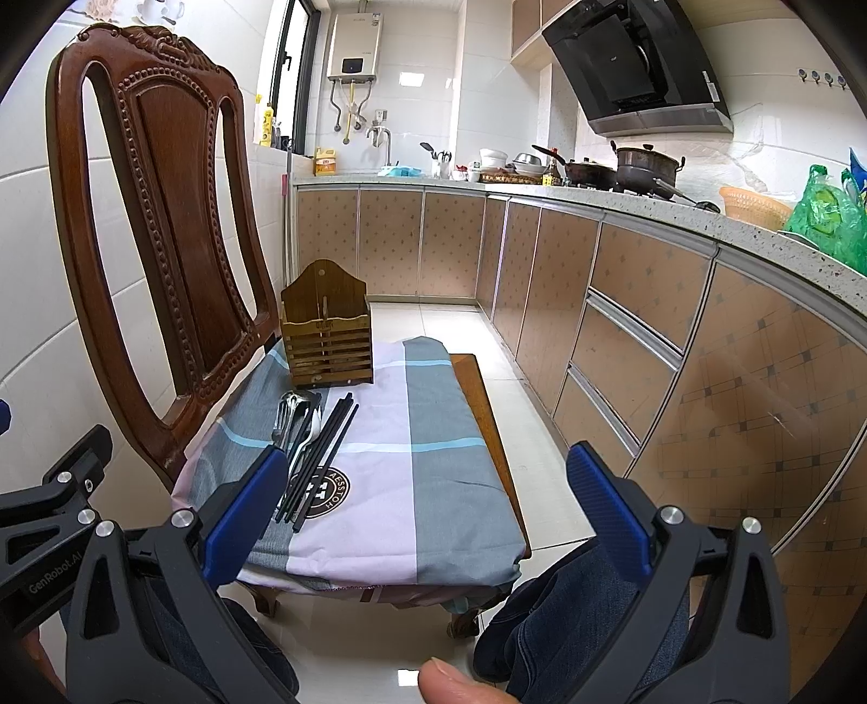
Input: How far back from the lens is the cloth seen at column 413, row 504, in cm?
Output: 34.0 cm
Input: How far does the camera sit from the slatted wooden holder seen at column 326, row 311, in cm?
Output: 48.8 cm
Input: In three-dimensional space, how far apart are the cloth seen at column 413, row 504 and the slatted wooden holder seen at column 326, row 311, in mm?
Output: 306 mm
